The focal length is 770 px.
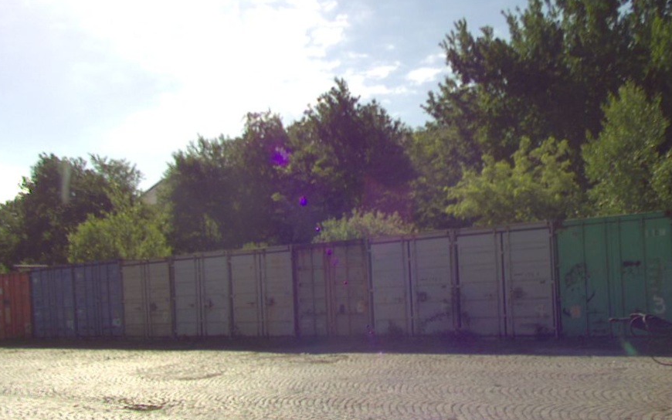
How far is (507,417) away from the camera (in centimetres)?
840

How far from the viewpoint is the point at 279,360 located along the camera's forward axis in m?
16.8

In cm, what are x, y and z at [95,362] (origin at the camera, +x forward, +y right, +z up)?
(1911, -603, -371)

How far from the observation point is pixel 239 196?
5128cm

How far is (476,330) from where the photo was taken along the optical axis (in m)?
17.4

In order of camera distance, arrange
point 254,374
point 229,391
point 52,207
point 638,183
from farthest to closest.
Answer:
point 52,207, point 638,183, point 254,374, point 229,391

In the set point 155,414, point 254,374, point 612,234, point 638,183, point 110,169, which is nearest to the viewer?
point 155,414

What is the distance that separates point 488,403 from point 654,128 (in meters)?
15.6

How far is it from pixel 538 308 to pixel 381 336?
4.17 meters

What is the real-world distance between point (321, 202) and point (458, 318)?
78.9ft

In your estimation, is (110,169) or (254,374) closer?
(254,374)

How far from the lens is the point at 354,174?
4092 centimetres

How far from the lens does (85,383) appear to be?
14.8 meters

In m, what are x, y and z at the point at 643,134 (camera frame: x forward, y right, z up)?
(22.27, 8.81, 2.07)

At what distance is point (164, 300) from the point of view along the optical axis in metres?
23.8

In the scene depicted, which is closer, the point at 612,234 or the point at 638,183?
the point at 612,234

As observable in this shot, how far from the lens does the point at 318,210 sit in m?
46.3

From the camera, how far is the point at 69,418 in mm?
10511

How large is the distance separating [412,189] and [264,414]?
3629 cm

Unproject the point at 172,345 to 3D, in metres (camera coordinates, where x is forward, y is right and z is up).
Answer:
(23.05, -4.92, -3.98)

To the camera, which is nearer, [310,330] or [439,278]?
[439,278]

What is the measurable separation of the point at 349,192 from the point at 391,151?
125 inches

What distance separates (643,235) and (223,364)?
9110mm
